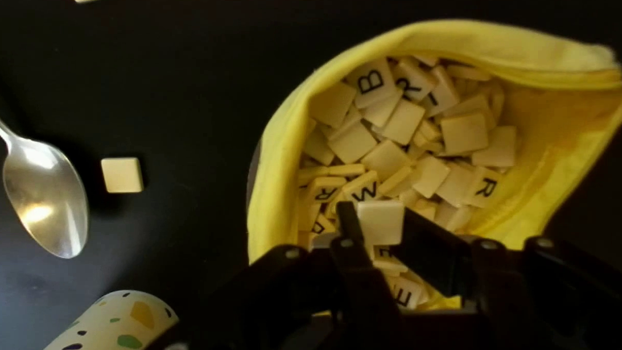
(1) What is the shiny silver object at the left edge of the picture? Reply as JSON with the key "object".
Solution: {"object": "spoon"}
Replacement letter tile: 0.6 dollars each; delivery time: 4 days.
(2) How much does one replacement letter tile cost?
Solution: One replacement letter tile costs 0.6 dollars.
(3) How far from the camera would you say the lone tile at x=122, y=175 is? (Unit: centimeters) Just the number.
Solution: 20
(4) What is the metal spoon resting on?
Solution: A dark surface
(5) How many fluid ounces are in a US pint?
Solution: There are 16 US fluid ounces in a US pint.
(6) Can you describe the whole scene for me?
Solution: A yellow fabric pouch lies open on a dark surface, filled with small cream-colored tiles, some showing black letters. A black gripper reaches in from the bottom and appears to be holding one tile. To the left are a metal spoon, a single tile and part of a pale object with colorful speckles.
